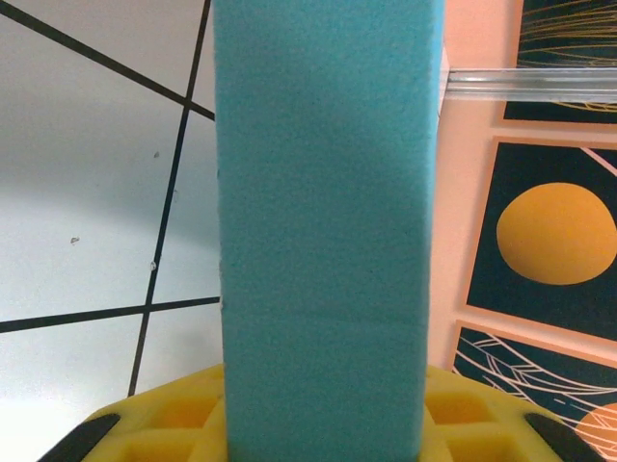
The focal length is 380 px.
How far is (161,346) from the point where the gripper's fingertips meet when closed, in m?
0.129

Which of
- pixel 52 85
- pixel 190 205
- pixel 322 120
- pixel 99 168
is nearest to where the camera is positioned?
pixel 322 120

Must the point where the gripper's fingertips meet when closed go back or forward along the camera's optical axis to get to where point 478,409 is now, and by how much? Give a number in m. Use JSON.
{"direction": "back", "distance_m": 0.029}

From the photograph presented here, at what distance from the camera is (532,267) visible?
66.7 cm

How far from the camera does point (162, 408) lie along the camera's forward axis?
0.065 metres

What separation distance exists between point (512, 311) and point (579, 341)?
109 mm

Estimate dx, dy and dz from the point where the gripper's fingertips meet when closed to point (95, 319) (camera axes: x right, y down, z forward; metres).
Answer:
(-0.090, 0.002, 0.065)

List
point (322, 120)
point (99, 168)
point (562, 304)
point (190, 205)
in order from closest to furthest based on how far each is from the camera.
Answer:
point (322, 120) < point (99, 168) < point (190, 205) < point (562, 304)

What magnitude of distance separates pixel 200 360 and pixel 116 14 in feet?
0.586

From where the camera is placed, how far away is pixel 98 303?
0.159 meters

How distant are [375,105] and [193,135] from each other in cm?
15.6

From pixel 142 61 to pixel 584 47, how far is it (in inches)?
26.38

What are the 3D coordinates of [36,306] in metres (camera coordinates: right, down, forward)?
(-0.098, 0.027, 0.137)

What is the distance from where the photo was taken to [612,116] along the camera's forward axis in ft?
2.085

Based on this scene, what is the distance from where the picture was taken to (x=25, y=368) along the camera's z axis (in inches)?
5.41

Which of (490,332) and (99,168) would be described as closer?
(99,168)

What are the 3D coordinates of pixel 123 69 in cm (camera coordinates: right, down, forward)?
(-7.2, -6.4, 14.9)

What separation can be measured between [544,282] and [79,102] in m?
0.731

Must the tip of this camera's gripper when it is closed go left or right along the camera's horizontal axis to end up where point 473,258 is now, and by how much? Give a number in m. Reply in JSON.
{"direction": "right", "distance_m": 0.309}

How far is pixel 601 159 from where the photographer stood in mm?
638

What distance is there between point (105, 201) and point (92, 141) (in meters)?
0.024

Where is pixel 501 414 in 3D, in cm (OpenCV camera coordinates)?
(3.2, 3.0, 6.3)

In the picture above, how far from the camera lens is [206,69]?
0.187 metres

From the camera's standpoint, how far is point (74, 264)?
146mm

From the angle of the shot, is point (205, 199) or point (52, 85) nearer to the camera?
point (52, 85)

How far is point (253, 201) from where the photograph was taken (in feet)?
0.169

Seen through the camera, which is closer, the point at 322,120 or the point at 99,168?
the point at 322,120
